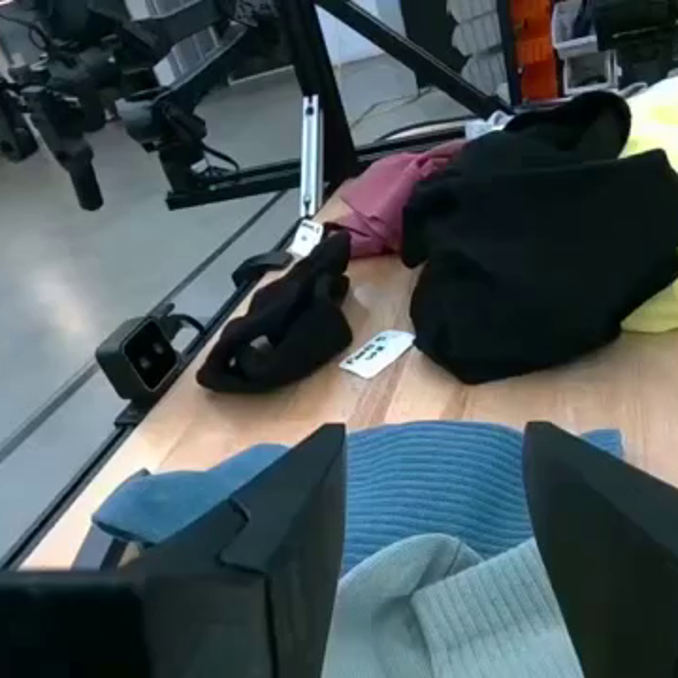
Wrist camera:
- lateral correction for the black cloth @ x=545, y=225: right: 8.6 centimeters
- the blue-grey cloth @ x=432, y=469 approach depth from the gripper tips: 14.7 centimeters
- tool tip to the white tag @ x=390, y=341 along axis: 30.5 centimeters
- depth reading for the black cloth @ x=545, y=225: 34.4 centimeters
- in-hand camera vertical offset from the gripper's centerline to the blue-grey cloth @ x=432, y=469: down: 9.8 centimeters
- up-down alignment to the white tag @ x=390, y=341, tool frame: down: 9.4 centimeters
